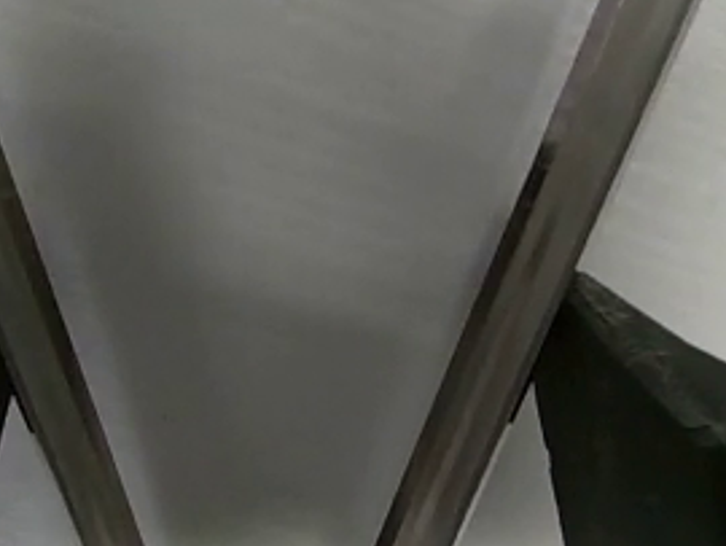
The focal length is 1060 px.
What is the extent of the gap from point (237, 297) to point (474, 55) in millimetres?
48

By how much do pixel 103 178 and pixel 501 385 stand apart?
6.3 centimetres

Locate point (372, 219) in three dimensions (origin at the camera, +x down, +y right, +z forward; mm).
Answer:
(-8, 1, 144)

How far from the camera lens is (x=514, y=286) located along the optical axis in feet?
0.483

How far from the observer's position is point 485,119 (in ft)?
0.451

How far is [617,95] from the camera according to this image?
5.31 inches

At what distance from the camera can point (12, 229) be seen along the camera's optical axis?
0.142m

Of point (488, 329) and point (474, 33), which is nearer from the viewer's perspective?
point (474, 33)

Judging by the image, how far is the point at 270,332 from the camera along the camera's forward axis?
6.04 inches

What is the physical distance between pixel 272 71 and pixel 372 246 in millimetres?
29

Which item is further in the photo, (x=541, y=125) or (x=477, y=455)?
(x=477, y=455)

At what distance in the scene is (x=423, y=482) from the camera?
0.166 m

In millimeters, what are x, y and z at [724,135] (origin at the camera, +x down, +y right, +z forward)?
(-18, 47, 140)

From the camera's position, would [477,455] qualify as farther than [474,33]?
Yes

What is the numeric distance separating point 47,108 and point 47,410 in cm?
4.5

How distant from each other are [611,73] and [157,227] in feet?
0.209

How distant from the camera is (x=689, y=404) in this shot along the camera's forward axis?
0.095m

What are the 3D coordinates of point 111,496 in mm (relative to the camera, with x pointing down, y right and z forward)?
(34, -39, 165)

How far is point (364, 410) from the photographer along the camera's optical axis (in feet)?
0.528

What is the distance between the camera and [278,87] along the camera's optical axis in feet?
0.441

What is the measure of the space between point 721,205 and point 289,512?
0.081 meters
